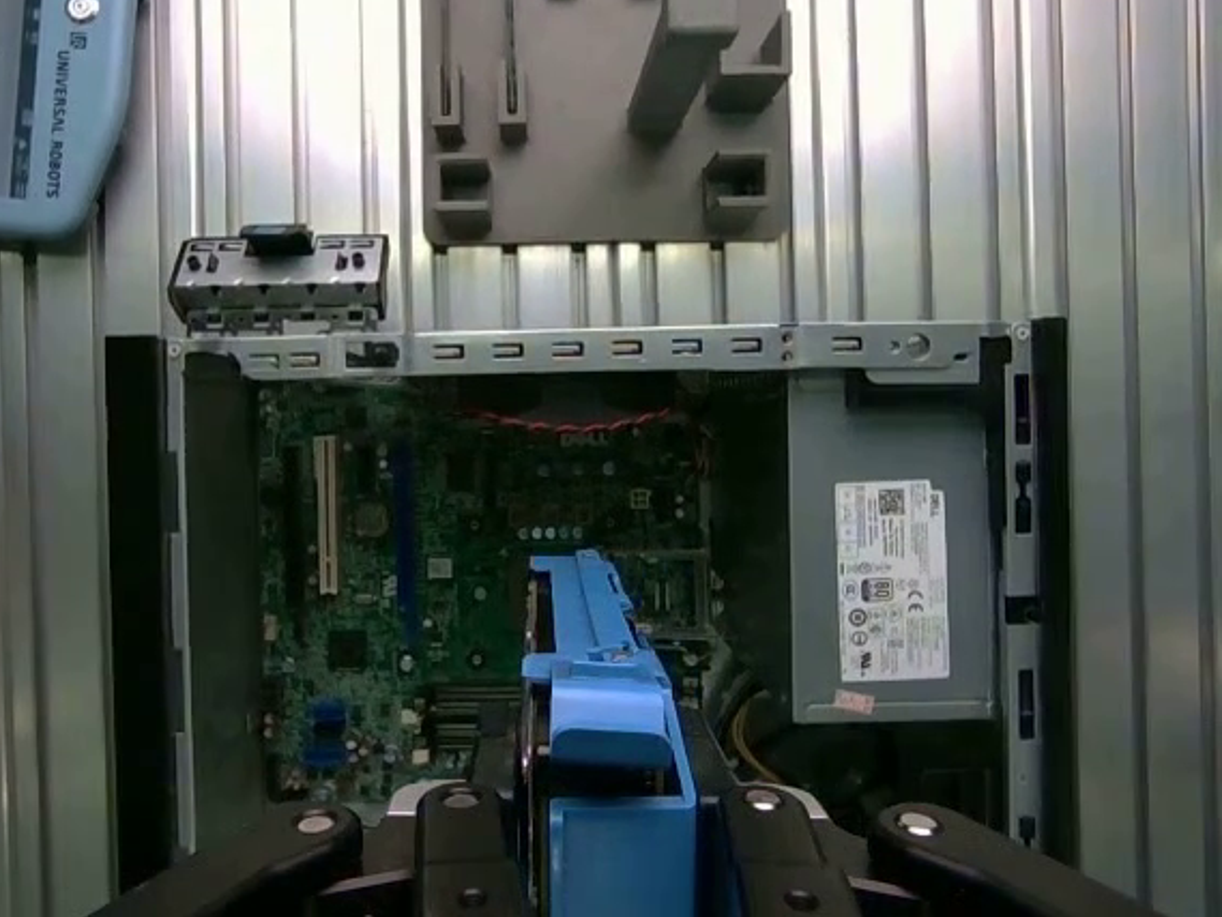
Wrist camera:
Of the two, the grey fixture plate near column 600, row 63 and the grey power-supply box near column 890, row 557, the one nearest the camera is the grey power-supply box.
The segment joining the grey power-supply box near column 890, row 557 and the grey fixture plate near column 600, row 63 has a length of 311 mm.
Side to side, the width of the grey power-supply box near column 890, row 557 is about 78 mm.
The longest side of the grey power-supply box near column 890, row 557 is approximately 121 mm.
